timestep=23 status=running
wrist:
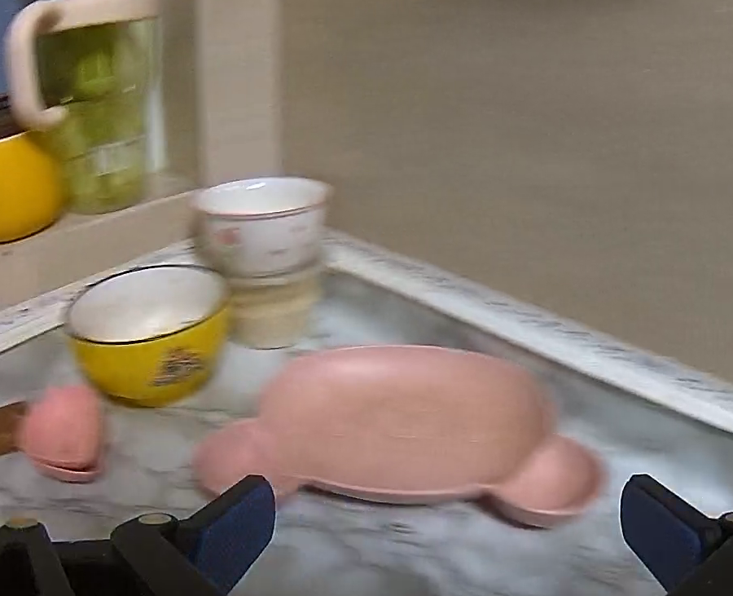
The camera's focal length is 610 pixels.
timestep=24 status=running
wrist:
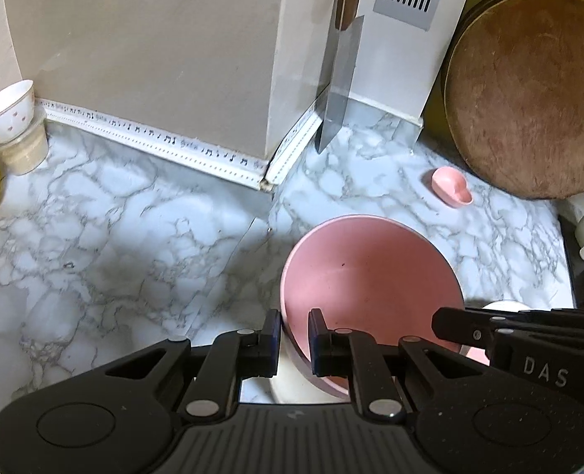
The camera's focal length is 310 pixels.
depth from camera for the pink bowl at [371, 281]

approximately 21.0 centimetres

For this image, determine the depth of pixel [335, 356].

approximately 10.1 centimetres

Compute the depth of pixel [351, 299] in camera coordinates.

approximately 20.8 centimetres

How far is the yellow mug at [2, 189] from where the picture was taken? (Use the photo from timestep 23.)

approximately 41.3 centimetres

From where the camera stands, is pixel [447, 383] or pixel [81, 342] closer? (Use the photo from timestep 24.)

pixel [447, 383]

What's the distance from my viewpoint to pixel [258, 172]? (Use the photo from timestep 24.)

approximately 31.3 centimetres

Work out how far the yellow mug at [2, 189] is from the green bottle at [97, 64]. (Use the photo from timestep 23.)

approximately 12.7 centimetres

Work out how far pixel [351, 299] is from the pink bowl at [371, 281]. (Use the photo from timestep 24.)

approximately 1.9 centimetres

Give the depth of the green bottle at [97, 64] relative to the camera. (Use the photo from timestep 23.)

approximately 44.7 centimetres

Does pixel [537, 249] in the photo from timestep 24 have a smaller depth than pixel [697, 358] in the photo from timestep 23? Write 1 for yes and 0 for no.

0

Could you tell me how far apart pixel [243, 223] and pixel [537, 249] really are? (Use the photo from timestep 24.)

approximately 46.3 centimetres

